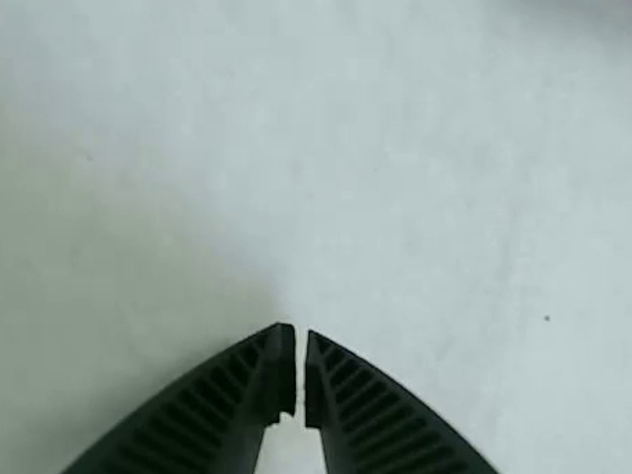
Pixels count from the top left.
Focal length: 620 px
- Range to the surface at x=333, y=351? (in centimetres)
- about 12.0 centimetres
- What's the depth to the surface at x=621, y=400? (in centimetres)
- about 14.8 centimetres
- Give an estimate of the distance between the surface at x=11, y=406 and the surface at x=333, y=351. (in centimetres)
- about 6.4 centimetres
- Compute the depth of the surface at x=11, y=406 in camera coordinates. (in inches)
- about 4.8 inches
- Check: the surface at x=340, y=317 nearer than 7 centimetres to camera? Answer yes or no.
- no
